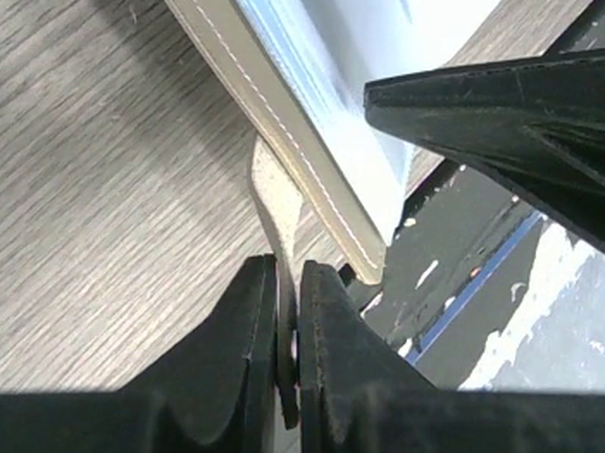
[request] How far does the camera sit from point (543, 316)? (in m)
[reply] Estimated at 0.376 metres.
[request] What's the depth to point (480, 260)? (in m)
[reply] It's 0.314 metres away.
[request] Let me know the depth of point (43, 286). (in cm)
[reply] 17.8 centimetres.
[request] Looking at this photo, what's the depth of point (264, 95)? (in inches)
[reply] Close to 5.7 inches.
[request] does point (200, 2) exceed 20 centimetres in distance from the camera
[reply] no
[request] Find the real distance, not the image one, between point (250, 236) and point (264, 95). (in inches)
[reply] Around 3.1 inches.
